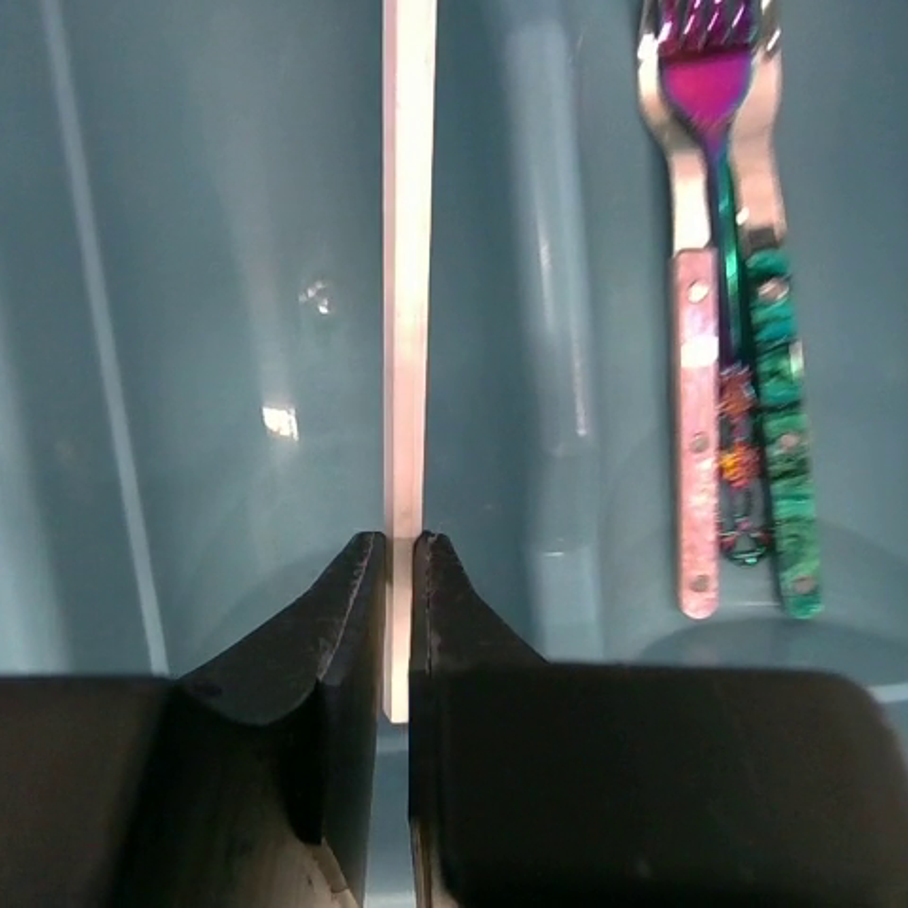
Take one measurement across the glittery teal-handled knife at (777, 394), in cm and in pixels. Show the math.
True size ≈ 16.7 cm
Edge pixels: (753, 60), (793, 614)
Apparent size = √((793 − 753)² + (614 − 60)²) = 555 px
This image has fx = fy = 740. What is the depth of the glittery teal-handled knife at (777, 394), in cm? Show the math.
Depth = focal length × true size / apparent size = 740 × 16.7 / 555 = 22.3 cm
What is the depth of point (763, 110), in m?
0.211
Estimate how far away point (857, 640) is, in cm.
22.4
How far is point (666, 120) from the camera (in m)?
0.212
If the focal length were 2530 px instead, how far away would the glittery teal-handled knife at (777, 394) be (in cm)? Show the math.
Depth = focal length × true size / apparent size = 2530 × 16.7 / 555 = 76.1 cm
